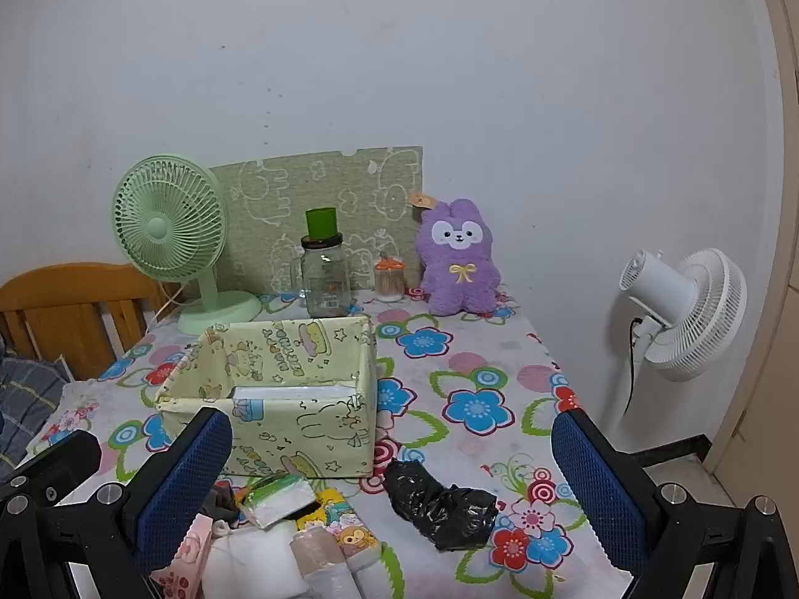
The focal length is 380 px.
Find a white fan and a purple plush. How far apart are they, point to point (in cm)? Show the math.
White fan: at (693, 303), depth ~ 57.4 cm
Purple plush: at (462, 278), depth ~ 63.2 cm
Gap in the image plane ~ 47.0 cm
Depth gap = 63.2 - 57.4 = 5.8 cm
Total distance = sqrt(gap in the image plane**2 + depth gap**2) = sqrt(47.0**2 + 5.8**2) = 47.4 cm
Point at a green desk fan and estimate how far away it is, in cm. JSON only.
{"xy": [169, 210], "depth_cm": 50.3}
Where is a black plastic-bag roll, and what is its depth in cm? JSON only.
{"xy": [455, 516], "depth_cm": 24.7}
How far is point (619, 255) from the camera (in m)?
0.761
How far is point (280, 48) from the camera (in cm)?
60.7
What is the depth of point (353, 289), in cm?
79.2
